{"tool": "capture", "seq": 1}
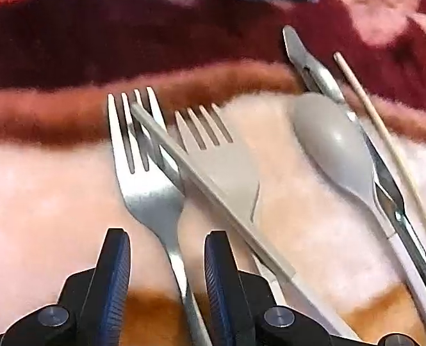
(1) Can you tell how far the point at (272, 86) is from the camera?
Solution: Approximately 19.1 cm.
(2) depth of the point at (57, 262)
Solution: Approximately 12.7 cm.
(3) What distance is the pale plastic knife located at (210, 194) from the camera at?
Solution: Approximately 14.7 cm.
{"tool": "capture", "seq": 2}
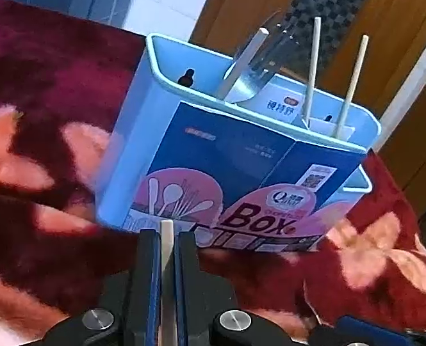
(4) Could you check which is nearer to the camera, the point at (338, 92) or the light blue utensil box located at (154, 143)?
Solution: The light blue utensil box located at (154, 143).
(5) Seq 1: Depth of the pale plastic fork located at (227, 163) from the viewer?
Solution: Approximately 15.6 cm.
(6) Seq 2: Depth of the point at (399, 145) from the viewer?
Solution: Approximately 137.1 cm.
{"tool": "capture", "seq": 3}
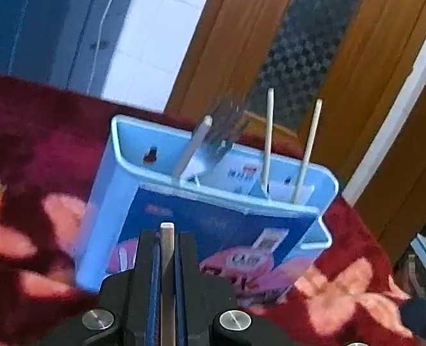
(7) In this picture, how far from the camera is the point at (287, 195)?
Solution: Approximately 34.1 cm.
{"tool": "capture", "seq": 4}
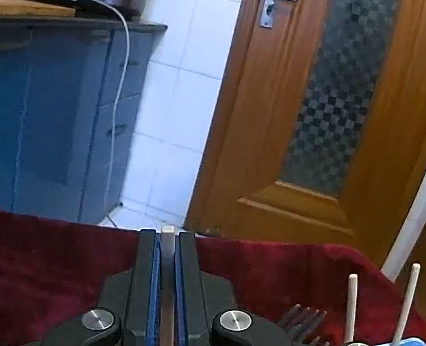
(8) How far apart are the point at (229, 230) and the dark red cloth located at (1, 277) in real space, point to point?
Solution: Approximately 131.1 cm.
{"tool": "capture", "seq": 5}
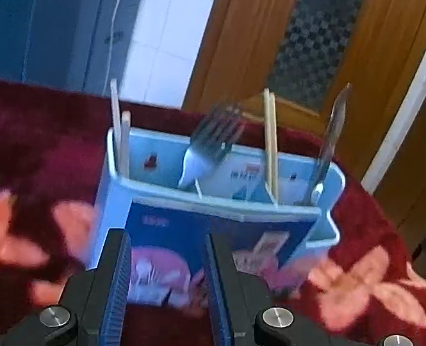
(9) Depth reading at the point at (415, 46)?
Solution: Approximately 137.2 cm.
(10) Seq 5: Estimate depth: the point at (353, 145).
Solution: Approximately 162.4 cm.
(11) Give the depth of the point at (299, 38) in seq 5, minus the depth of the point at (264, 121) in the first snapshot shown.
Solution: 127.7 cm.
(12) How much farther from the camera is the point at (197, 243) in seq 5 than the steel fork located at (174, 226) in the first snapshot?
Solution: 9.9 cm.
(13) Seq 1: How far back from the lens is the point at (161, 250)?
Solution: Approximately 14.1 cm.
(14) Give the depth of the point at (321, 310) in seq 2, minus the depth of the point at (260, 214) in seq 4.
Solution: -127.1 cm.
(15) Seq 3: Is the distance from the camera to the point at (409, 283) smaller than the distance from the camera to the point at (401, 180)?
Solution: Yes.
